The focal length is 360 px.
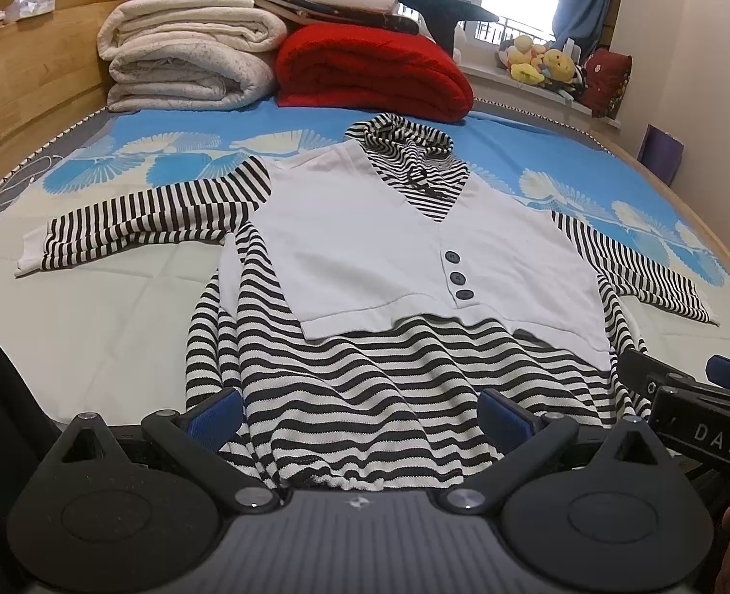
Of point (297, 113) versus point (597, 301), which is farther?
point (297, 113)

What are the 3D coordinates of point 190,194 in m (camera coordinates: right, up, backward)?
(-0.240, 0.142, -0.444)

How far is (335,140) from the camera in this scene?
2.388ft

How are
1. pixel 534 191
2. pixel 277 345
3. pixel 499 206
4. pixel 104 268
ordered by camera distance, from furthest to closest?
pixel 534 191, pixel 499 206, pixel 104 268, pixel 277 345

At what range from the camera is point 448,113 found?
3.116ft

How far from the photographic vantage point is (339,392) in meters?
0.29

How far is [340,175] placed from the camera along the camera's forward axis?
57.7cm

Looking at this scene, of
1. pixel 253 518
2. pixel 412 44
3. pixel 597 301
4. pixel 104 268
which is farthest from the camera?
pixel 412 44

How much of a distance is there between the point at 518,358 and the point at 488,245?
21.3 cm

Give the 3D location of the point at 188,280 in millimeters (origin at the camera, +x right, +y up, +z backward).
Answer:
(-198, 19, -372)

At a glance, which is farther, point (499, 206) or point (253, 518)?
point (499, 206)

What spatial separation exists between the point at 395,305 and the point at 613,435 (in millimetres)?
295

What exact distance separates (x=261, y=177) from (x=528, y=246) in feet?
1.38

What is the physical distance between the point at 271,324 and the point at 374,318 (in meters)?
0.10

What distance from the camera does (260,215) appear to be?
439 millimetres

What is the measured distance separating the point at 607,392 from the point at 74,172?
97.4 cm

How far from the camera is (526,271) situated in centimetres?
45.1

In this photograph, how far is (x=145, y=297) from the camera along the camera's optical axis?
0.34m

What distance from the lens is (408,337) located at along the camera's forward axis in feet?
1.10

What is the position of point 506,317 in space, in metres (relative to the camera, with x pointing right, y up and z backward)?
(0.159, -0.023, -0.382)

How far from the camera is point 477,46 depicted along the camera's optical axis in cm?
177.1

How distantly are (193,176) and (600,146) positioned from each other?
62.79 inches
